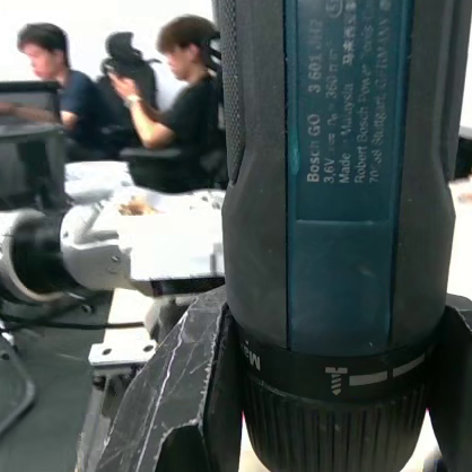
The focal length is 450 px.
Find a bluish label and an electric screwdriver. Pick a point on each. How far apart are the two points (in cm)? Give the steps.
Bluish label: pixel (347, 26), depth: about 5.6 cm
Electric screwdriver: pixel (344, 71), depth: about 5.7 cm
Difference in the image plane: about 0.5 cm
Depth difference = 5.7 - 5.6 = 0.1 cm
Distance = sqrt(difference in the image plane^2 + depth difference^2) = sqrt(0.5^2 + 0.1^2) = 0.5 cm
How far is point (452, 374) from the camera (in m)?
0.076
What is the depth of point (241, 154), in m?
0.065
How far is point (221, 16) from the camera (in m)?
0.065
